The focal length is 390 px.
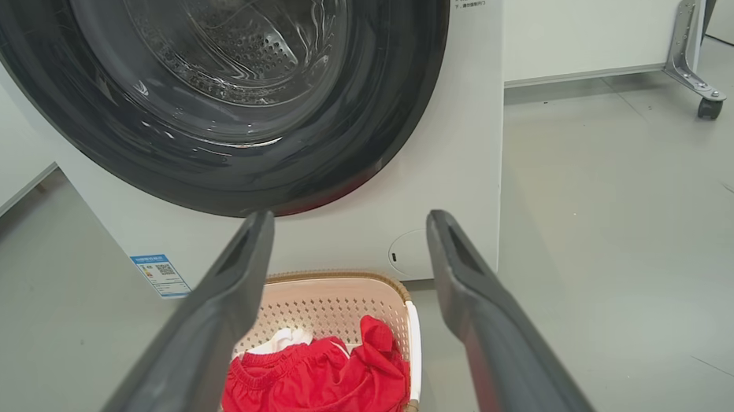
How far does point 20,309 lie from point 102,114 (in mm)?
687

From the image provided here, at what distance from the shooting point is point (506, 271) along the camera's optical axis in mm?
675

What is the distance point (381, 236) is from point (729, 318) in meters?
0.51

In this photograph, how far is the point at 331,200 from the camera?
52.2cm

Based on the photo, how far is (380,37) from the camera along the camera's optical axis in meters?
0.40

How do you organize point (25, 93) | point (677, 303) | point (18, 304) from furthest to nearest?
point (18, 304) → point (677, 303) → point (25, 93)

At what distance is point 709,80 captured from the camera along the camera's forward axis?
42.60 inches

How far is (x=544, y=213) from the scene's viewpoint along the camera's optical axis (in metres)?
0.78

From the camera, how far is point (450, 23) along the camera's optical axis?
40.6 cm

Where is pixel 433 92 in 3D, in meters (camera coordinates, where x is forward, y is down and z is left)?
(0.428, -0.125, -0.074)

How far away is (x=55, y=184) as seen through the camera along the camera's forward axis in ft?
3.65

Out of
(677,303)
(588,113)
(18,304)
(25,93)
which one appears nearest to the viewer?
(25,93)

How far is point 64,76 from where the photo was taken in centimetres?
44.9

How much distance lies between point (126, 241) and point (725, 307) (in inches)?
36.38

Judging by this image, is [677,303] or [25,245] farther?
[25,245]

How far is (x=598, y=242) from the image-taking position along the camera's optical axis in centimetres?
68.6

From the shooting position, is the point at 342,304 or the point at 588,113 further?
the point at 588,113

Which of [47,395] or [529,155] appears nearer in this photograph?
[47,395]

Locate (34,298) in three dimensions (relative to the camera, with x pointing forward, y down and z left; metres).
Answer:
(0.872, 0.216, 0.775)

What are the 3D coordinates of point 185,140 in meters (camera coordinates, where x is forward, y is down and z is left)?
(0.506, -0.086, 0.237)

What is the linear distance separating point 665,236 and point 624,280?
14.0cm

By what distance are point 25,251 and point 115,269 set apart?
1.285ft

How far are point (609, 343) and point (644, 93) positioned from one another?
888 mm
